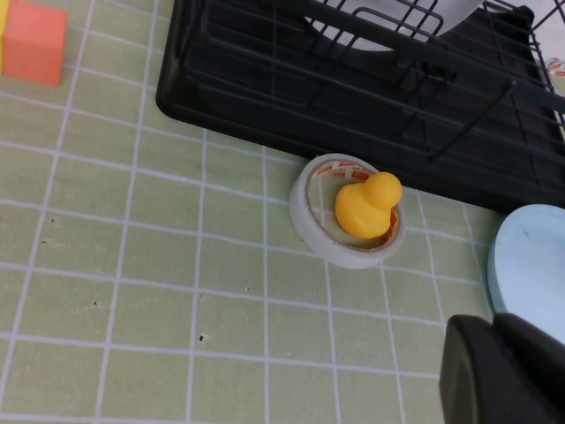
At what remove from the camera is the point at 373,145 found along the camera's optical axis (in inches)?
18.58

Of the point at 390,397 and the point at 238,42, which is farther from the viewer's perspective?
the point at 238,42

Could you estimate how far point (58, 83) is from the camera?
15.97 inches

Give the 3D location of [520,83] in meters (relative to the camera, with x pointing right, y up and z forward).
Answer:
(0.176, 0.099, 0.393)

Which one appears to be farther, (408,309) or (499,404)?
(408,309)

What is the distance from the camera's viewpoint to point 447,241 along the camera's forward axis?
49.0cm

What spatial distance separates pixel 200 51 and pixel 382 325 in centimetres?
26.4

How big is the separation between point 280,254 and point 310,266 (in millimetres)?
26

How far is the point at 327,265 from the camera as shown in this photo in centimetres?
41.9

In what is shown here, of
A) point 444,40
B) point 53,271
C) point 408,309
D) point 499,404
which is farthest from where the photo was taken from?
point 444,40

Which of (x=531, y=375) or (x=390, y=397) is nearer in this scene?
(x=531, y=375)

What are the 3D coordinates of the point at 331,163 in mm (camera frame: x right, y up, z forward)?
(45, 48, 457)

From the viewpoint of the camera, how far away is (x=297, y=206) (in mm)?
419

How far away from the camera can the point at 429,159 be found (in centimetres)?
48.6

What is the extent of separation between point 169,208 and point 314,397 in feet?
0.548

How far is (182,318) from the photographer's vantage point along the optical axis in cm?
34.8

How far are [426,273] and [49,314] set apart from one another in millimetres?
298

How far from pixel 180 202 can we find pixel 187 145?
5.7 centimetres

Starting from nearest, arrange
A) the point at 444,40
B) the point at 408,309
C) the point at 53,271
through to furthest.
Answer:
the point at 53,271
the point at 408,309
the point at 444,40

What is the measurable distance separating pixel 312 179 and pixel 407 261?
0.107 m

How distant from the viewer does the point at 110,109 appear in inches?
16.33

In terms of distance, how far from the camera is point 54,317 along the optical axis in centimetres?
31.7

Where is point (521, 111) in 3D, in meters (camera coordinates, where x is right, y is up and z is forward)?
(0.272, 0.121, 0.605)
